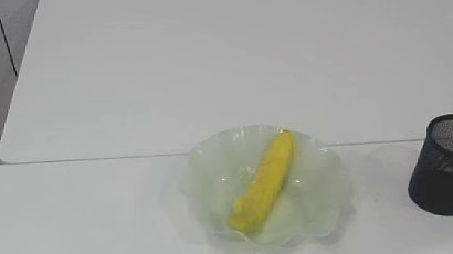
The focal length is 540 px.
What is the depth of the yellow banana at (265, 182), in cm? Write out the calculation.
Actual size: about 3.7 cm
Edges: (254, 176), (279, 189)
Apparent size = sqrt((279 - 254)^2 + (189 - 176)^2) = 28 px
Depth = focal length * actual size / apparent size = 540 * 3.7 / 28 = 71.4 cm
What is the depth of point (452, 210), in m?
0.699
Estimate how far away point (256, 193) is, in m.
0.697
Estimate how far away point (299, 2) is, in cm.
111.0
